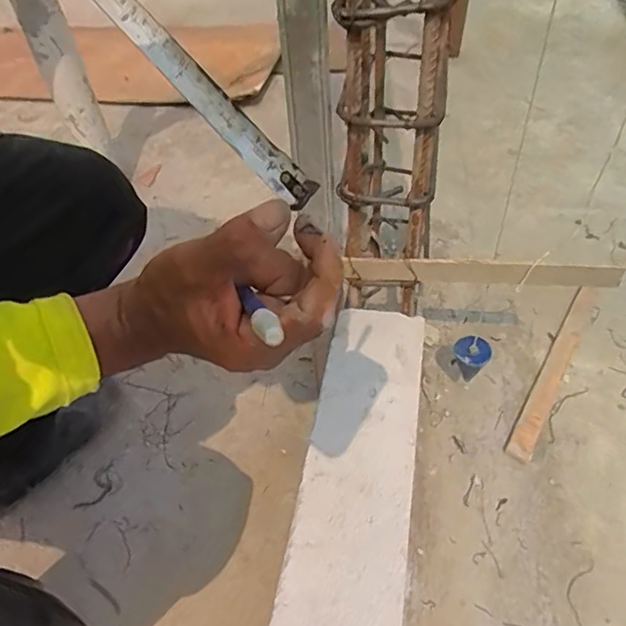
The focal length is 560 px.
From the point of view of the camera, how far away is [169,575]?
27.49 inches

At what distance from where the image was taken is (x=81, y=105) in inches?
44.61

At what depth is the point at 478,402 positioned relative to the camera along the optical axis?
82.6cm

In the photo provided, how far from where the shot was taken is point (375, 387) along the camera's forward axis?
0.58 meters

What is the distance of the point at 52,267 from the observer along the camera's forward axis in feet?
1.68

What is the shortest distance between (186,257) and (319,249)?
0.06 metres

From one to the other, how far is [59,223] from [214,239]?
316mm

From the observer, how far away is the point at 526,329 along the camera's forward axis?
0.92m

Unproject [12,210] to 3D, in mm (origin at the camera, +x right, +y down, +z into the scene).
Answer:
(-266, -91, 501)

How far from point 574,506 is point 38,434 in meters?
0.68

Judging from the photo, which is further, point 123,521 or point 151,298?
point 123,521

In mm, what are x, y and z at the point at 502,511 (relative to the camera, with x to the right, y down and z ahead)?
(239, 251, 714)

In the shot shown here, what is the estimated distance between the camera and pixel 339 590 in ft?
1.45

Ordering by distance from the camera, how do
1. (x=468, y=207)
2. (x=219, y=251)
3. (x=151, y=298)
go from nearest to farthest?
(x=219, y=251), (x=151, y=298), (x=468, y=207)

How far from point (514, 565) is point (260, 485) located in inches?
12.71

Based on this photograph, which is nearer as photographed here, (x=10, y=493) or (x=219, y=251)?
(x=219, y=251)

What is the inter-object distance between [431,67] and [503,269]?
223mm

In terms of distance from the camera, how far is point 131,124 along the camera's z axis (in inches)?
59.60

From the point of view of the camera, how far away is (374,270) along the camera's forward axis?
0.62m

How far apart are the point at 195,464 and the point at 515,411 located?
17.99 inches

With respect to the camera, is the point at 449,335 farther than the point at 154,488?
Yes

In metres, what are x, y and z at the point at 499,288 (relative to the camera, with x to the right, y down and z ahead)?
(0.317, -0.042, 0.960)

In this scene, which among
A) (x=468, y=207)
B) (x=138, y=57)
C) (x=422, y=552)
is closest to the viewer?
(x=422, y=552)
